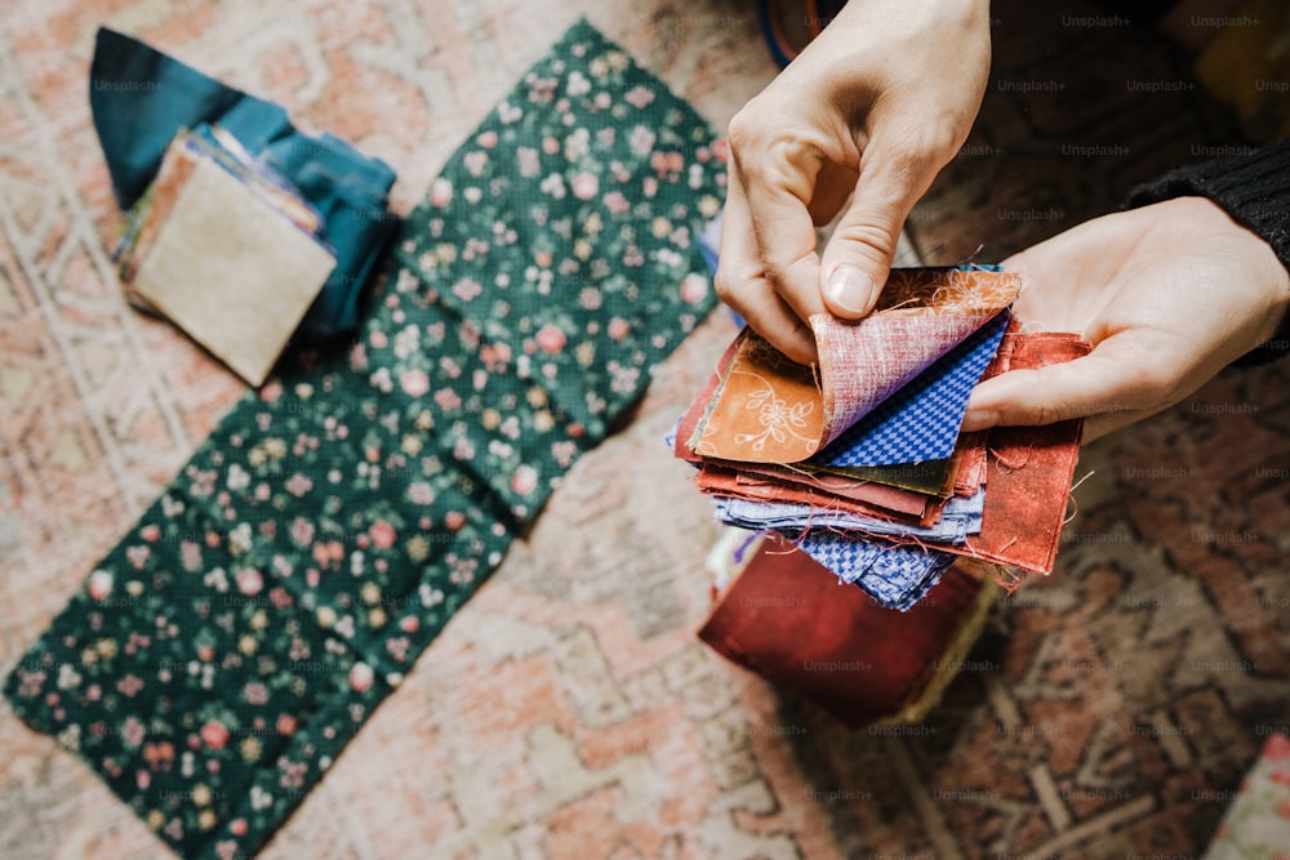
Before I do anything, I need to know how wide the teal fabric piece located at (267, 134) is. [cm] Just the number. -> 8.7
How much jaw opening does the beige fabric square located at (232, 272) require (cm)? Just the number. -> 9.7
